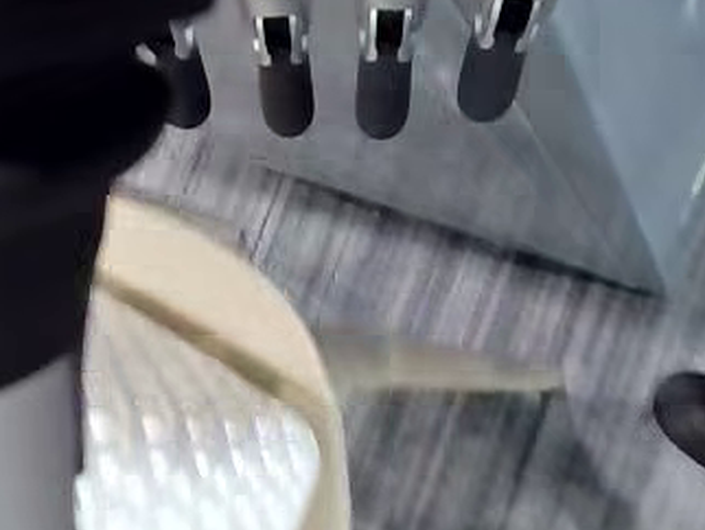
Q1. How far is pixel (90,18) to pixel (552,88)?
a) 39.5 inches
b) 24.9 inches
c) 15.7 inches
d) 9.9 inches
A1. d

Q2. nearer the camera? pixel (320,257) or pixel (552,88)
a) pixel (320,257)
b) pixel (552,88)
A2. b

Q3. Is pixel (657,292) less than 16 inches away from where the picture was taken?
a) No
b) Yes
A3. a

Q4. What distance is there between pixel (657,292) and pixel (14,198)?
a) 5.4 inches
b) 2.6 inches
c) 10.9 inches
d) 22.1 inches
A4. d

